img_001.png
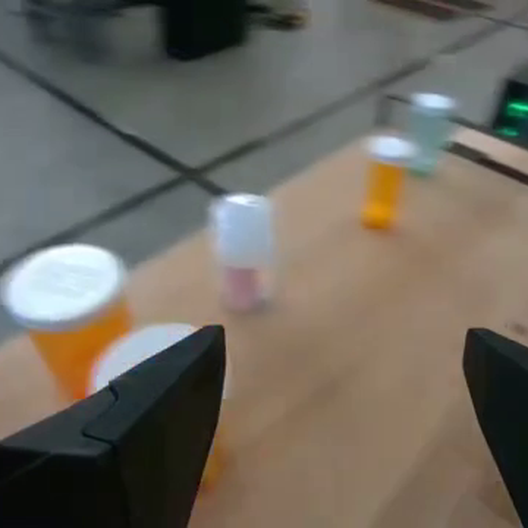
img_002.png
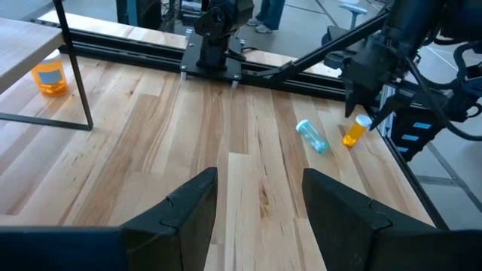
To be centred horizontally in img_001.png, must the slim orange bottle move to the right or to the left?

left

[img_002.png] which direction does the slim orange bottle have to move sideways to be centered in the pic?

right

